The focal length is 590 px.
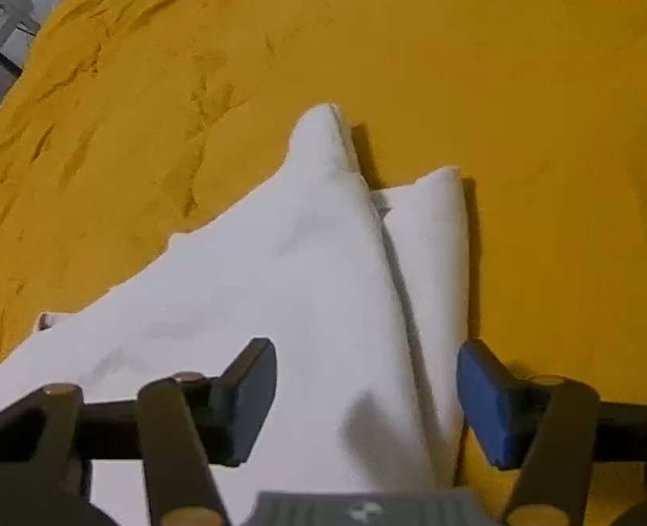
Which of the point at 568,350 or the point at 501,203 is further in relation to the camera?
the point at 501,203

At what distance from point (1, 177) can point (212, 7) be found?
0.536m

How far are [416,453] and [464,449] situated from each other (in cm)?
1.3

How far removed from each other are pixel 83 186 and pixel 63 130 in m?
0.303

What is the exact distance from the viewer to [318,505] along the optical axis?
0.063 m

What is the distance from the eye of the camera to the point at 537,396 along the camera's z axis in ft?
0.316

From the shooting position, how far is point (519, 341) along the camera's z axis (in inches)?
6.46

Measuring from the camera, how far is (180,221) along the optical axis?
1.169 feet

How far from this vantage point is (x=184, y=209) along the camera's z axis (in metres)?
0.361

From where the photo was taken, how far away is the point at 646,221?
150mm

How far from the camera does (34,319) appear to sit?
0.456 m

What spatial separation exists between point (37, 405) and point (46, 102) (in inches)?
38.50

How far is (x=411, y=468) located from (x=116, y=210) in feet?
1.204

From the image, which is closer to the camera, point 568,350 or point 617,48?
point 568,350

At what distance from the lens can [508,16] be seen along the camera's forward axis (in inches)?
9.20

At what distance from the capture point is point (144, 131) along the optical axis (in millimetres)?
499

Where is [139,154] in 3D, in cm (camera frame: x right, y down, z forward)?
(-15.7, -8.9, 47.7)

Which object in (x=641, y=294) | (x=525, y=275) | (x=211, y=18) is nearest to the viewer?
(x=641, y=294)

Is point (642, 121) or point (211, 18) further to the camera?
point (211, 18)

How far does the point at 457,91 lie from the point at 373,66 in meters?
0.069

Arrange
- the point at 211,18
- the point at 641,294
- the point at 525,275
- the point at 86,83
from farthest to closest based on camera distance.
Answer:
the point at 86,83, the point at 211,18, the point at 525,275, the point at 641,294

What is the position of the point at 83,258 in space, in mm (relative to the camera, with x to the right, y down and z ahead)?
(-193, -1, 448)

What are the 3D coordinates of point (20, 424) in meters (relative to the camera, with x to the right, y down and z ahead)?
(-0.048, 0.026, 0.083)
